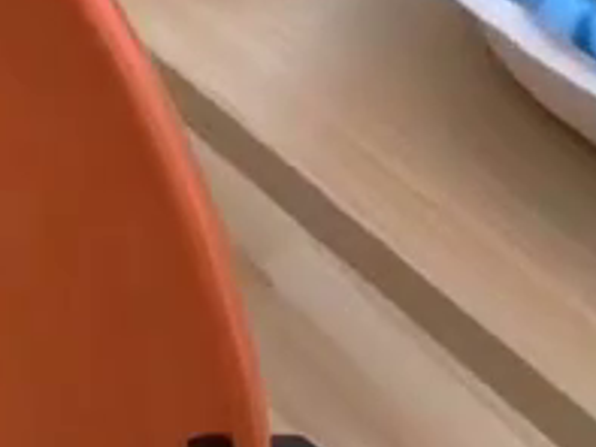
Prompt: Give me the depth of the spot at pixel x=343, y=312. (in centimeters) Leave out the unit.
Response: 35.8

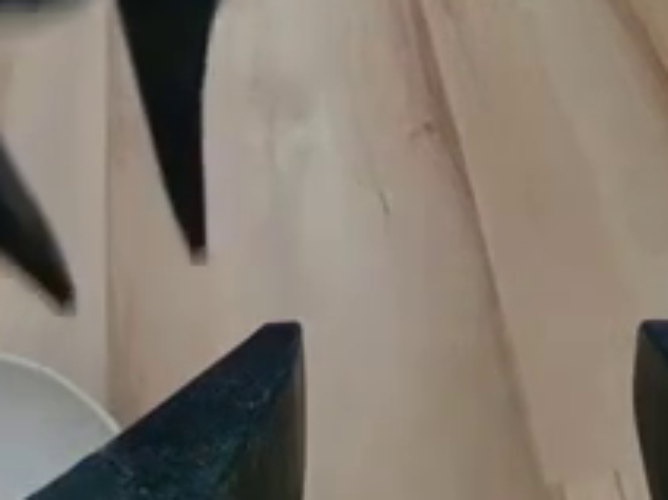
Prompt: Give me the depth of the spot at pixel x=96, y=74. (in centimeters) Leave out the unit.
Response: 44.7

